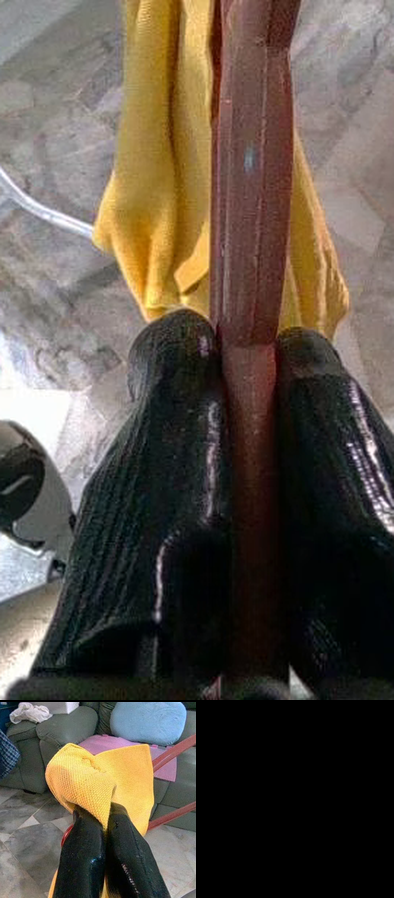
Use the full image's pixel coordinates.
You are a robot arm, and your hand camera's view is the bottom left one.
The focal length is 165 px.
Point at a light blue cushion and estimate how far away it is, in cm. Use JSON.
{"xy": [148, 720], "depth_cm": 102.1}
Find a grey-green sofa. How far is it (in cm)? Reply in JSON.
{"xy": [57, 739], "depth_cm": 91.1}
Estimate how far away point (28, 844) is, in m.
0.978
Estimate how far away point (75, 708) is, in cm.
111.8
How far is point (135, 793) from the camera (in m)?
0.135
